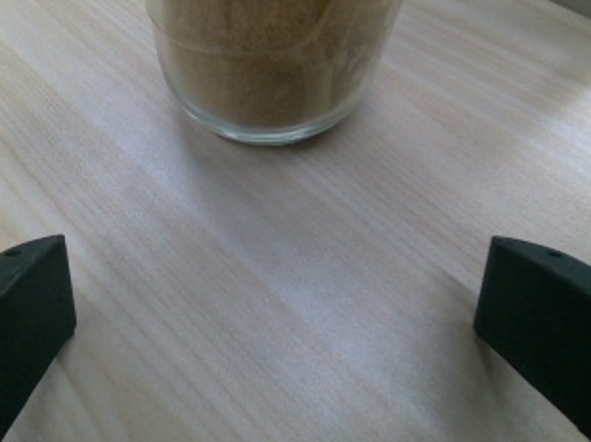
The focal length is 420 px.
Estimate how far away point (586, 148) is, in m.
0.093
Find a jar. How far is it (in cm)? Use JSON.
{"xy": [268, 56], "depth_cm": 6.3}
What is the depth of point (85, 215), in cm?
8.3
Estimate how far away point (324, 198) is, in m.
0.086
